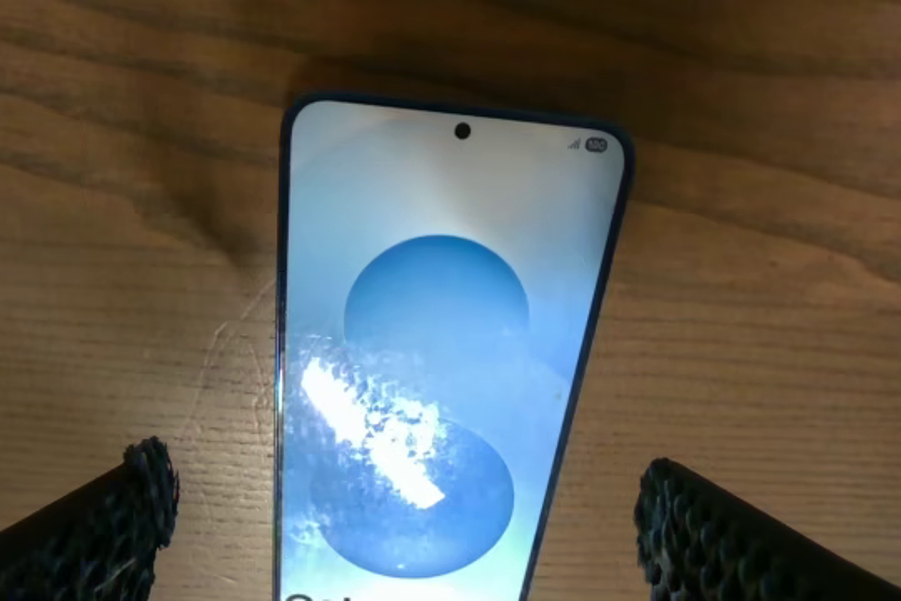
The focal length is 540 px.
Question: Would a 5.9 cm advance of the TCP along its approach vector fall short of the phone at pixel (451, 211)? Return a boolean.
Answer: false

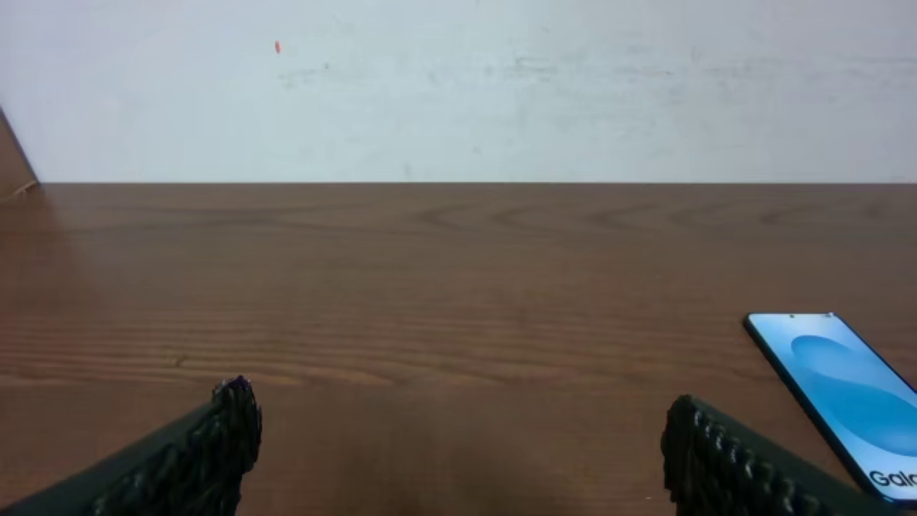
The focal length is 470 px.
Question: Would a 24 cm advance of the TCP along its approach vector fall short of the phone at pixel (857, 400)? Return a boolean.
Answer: false

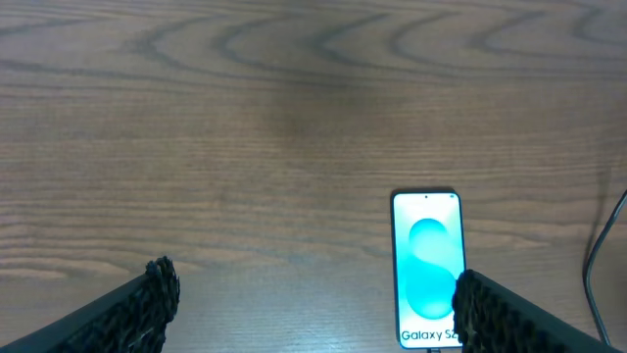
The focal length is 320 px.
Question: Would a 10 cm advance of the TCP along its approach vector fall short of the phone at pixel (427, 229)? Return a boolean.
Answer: true

